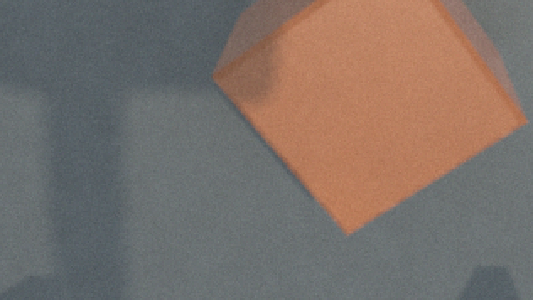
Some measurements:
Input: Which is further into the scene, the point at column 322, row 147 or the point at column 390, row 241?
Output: the point at column 390, row 241
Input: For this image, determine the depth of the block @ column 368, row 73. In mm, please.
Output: 154 mm
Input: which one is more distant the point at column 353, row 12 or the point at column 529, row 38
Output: the point at column 529, row 38
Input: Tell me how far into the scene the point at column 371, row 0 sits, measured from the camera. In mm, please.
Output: 148 mm
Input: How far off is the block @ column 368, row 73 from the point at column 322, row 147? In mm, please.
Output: 17 mm
